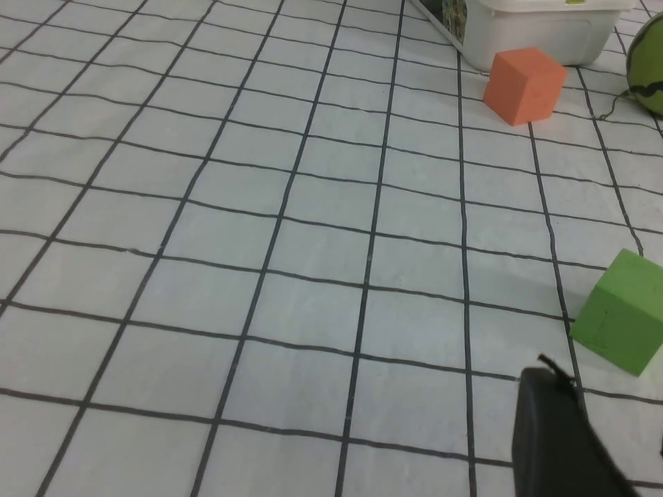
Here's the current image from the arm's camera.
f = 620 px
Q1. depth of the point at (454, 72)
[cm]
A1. 47.0 cm

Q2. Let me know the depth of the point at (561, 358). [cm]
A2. 27.6 cm

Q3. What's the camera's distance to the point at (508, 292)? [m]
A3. 0.304 m

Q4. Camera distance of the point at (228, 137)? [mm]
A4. 378 mm

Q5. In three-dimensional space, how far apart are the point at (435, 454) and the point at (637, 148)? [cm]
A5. 28.7 cm

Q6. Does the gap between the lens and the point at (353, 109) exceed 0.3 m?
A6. Yes

